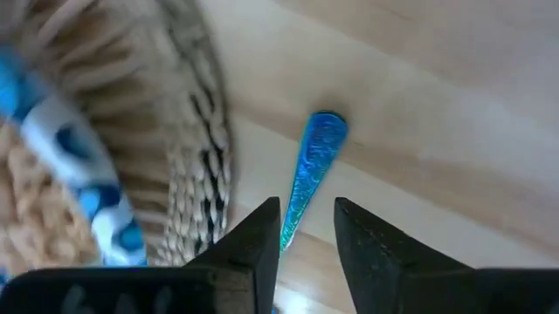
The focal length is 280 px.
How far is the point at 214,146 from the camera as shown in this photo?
0.124 m

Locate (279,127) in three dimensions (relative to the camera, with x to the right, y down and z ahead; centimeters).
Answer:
(-0.1, -1.3, 11.8)

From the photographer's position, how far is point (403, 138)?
0.372ft

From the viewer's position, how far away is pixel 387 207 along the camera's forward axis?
128 millimetres

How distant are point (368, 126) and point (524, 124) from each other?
0.187 ft

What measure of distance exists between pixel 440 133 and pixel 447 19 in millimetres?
41

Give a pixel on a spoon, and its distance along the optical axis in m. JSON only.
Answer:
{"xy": [307, 174], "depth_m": 0.123}

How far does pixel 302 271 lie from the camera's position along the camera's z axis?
6.05 inches

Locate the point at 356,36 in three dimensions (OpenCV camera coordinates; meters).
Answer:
(0.026, -0.043, 0.099)

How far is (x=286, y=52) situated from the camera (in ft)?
0.344

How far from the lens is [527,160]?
0.361ft

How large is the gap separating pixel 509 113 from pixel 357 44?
0.062 m

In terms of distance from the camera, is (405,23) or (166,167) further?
(166,167)

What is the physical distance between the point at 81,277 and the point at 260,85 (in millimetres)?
90

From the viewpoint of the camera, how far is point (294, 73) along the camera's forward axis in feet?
0.354

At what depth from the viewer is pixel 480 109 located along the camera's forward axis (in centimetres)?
10.4

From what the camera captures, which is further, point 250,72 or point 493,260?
point 493,260
